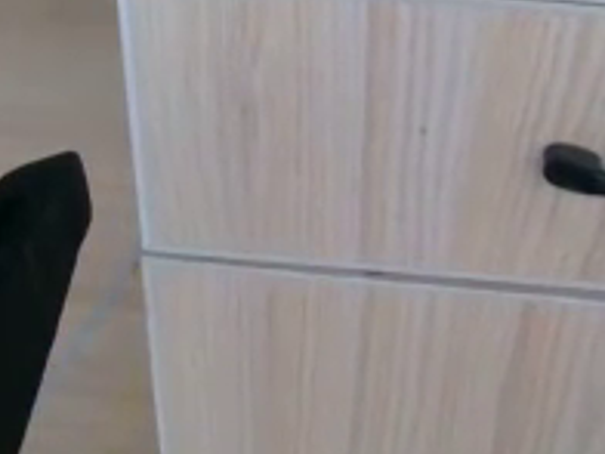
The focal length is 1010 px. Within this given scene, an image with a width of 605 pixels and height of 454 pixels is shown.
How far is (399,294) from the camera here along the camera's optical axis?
441 mm

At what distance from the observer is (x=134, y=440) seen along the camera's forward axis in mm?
1228

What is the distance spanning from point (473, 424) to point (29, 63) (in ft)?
2.000

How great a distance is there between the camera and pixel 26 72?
0.946m

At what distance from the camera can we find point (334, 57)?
1.217ft

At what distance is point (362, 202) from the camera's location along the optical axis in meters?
0.411

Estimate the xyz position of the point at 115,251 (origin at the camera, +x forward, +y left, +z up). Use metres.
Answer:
(1.052, 0.187, -0.027)

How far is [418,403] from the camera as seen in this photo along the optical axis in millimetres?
482

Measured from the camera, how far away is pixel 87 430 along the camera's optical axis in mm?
1236

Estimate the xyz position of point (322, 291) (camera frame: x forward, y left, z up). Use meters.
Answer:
(0.445, -0.009, -0.029)

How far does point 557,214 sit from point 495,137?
0.046 m

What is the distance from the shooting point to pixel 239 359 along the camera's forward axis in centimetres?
47.7

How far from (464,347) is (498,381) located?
0.091 feet

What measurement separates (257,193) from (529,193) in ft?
0.359

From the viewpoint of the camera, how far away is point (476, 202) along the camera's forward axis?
0.405 metres

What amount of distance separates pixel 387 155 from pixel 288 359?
0.125 m

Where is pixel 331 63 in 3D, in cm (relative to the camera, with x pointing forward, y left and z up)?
(37.3, -1.1, 5.9)

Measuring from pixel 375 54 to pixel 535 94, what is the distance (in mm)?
62
